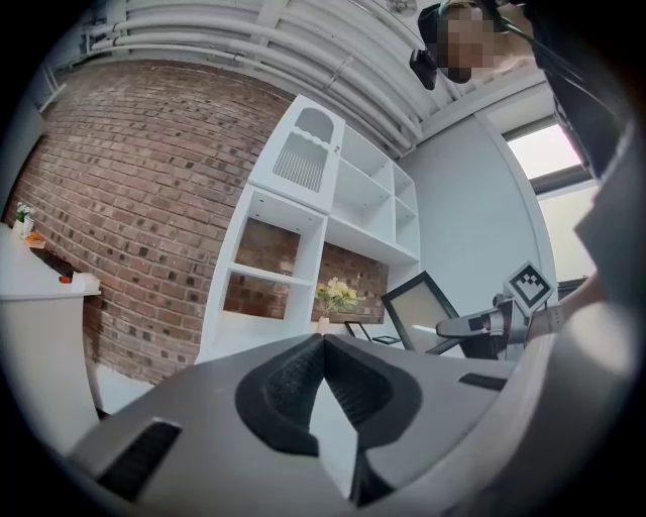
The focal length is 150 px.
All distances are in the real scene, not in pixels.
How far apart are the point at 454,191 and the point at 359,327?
1.35 meters

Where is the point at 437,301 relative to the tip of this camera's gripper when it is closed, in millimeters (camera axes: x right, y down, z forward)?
(205, 28, 127)

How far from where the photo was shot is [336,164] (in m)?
0.58

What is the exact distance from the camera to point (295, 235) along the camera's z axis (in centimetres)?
79.1

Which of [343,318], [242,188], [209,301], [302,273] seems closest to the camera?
[209,301]

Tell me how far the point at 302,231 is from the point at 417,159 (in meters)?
1.69

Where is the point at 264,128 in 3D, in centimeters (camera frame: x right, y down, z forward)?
(-36.8, -83.0, 77.5)

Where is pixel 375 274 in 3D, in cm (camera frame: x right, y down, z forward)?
(39.8, 12.5, 108.7)

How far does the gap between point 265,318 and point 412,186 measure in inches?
50.61

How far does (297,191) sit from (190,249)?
0.53 meters

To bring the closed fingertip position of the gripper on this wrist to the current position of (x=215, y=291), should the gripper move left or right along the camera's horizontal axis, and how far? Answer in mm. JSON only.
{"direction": "left", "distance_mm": 279}

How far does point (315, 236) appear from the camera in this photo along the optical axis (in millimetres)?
550

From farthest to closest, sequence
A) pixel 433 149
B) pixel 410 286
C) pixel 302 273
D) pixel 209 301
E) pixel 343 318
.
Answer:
pixel 433 149 > pixel 343 318 > pixel 302 273 > pixel 209 301 > pixel 410 286

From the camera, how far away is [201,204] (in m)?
0.58

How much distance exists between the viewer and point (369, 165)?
928mm

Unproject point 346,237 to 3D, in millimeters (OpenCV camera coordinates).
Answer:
(116, -93, 712)

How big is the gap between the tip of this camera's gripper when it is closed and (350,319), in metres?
0.89

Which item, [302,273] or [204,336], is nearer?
[204,336]

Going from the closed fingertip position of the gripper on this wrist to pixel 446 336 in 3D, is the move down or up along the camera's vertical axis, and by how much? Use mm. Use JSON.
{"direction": "down", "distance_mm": 68}

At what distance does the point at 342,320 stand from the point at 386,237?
1.791ft

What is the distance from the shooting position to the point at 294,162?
492mm

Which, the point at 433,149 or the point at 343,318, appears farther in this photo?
the point at 433,149

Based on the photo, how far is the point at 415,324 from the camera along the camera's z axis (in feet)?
0.80

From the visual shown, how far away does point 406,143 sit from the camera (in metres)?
1.20

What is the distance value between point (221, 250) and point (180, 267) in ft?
1.23

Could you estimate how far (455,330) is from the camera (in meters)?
0.17
